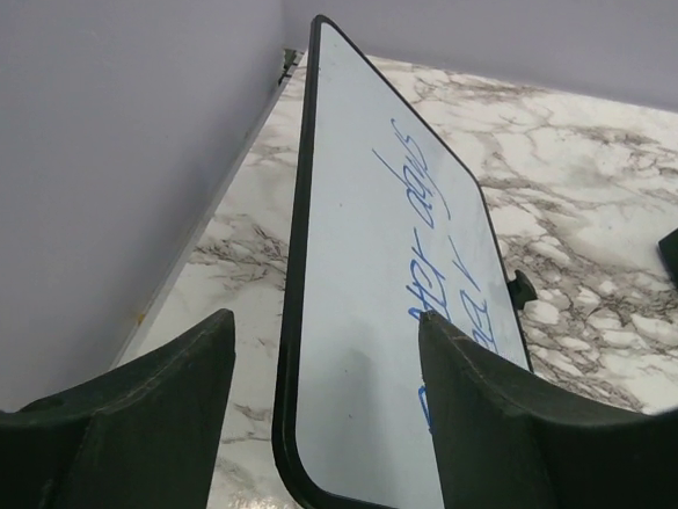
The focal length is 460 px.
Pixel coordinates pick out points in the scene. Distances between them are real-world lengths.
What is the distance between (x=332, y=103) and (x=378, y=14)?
38.8 centimetres

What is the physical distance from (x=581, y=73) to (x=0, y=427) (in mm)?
660

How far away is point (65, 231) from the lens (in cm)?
27.7

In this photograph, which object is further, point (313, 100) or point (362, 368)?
point (313, 100)

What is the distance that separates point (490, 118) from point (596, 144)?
0.395 ft

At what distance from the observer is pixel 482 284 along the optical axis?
303 millimetres

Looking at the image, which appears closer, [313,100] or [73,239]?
[313,100]

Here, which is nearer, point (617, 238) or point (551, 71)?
point (617, 238)

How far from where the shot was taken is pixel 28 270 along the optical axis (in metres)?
0.253

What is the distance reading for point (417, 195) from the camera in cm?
28.6

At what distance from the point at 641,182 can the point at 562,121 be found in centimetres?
11.6

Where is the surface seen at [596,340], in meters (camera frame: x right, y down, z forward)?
(0.201, 0.067, 0.347)

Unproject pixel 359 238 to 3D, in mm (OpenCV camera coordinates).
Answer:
(10, -7, 207)

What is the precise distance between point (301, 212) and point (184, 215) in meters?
0.271

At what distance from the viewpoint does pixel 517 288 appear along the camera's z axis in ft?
1.137

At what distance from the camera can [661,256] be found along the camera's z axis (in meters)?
0.404

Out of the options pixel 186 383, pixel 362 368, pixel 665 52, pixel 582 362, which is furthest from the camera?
pixel 665 52

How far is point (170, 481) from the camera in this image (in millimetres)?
95

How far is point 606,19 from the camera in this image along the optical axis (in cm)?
51.0

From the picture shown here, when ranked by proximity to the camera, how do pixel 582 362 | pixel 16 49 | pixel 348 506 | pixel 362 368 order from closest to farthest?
pixel 348 506
pixel 362 368
pixel 16 49
pixel 582 362

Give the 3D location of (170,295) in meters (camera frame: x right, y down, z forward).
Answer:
(-0.131, 0.032, 0.355)

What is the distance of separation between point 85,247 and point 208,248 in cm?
10.4

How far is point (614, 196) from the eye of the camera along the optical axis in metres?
0.452
